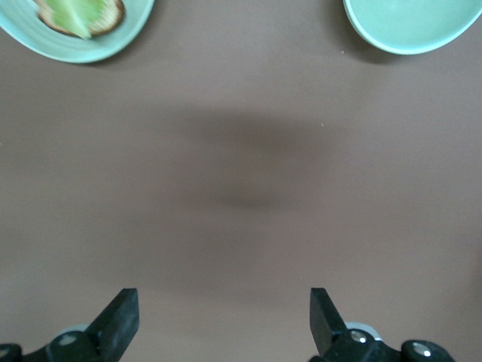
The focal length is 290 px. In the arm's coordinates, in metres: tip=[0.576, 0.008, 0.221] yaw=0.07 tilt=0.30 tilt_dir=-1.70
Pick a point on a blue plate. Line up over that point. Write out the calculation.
Blue plate: at (19, 20)
Where the gripper would land: (245, 167)
Offset right in the picture ≈ -0.243 m
Offset up in the picture ≈ 0.170 m
Picture right, in the arm's axes = (cos(yaw), sin(yaw)) = (cos(0.07), sin(0.07)) = (0.998, 0.070)
Picture up, in the arm's axes = (-sin(yaw), cos(yaw)) = (-0.070, 0.998)
Move = offset right * picture right + offset up * picture up = -0.243 * (0.998, 0.070) + 0.170 * (-0.070, 0.998) = (-0.254, 0.153) m
Target = tip + move = (0.576, 0.008) + (-0.254, 0.153) = (0.322, 0.161) m
Distance to move = sqrt((-0.254)^2 + 0.153^2) = 0.297 m
Lined up before the move (within 0.02 m)? 0.297 >= 0.02, so no
